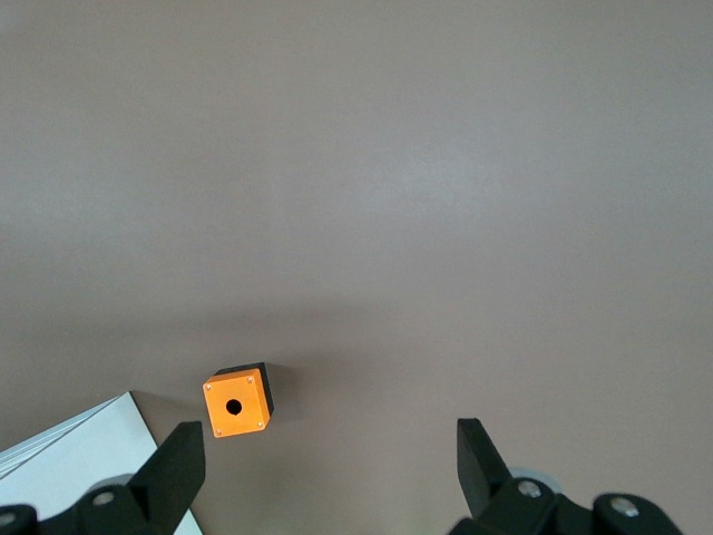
- From the camera's point of view, is the spot at column 536, row 353 more than 200 centimeters away? Format: JSON
- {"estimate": false}
- Please report the distance between the lens and the orange box at column 236, row 406. (Unit: centimetres) Format: JSON
- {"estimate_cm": 59}
- Along the viewing direction, how far away is the spot at column 134, row 61 (centimetres)? Format: JSON
- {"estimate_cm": 60}
- Along the viewing direction, how far away is the spot at column 618, row 182 (centimetres)? Format: JSON
- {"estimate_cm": 61}
- Depth of the spot at column 277, row 371 from the viewer (centimetres)? Format: JSON
- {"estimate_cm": 64}
- From where this photo was taken, how far away is the spot at column 410, row 416 (centimetres)? Format: JSON
- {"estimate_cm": 64}
- If I'm looking through this camera, how far away is the spot at column 313, row 163 (centimetres)? Format: JSON
- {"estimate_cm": 61}
